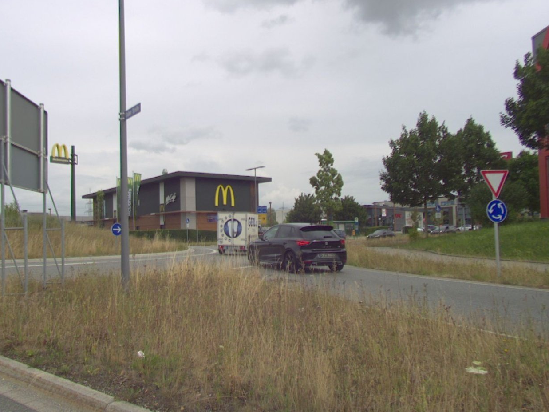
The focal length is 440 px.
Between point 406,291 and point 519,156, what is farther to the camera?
point 519,156

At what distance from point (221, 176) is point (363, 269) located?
4965 centimetres

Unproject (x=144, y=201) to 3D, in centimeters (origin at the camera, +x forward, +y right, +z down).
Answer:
(6992, -2118, -77)

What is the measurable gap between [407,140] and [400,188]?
350cm

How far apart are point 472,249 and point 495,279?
925 cm

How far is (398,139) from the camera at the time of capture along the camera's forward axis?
3169cm

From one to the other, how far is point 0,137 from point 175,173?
53.1m

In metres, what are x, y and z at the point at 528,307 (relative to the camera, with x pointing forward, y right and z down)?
(8.00, 4.12, 1.64)

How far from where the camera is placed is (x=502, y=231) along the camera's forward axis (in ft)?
78.7

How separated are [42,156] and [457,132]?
35.7 meters

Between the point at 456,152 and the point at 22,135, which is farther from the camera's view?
the point at 456,152

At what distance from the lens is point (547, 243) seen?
60.8ft

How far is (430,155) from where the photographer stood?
97.0ft

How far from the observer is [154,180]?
209ft

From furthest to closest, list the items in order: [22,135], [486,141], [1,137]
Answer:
[486,141] > [22,135] > [1,137]

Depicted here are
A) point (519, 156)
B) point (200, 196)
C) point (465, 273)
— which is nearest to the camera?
point (465, 273)

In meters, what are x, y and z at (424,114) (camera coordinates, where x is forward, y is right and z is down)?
(31.72, 9.86, -5.94)

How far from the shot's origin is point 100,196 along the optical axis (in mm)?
46892

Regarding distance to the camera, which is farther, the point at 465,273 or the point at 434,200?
the point at 434,200

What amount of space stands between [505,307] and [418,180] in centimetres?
2392

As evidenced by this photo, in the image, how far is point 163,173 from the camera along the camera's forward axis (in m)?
70.9

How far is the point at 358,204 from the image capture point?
7492cm

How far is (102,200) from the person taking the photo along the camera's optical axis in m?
47.1
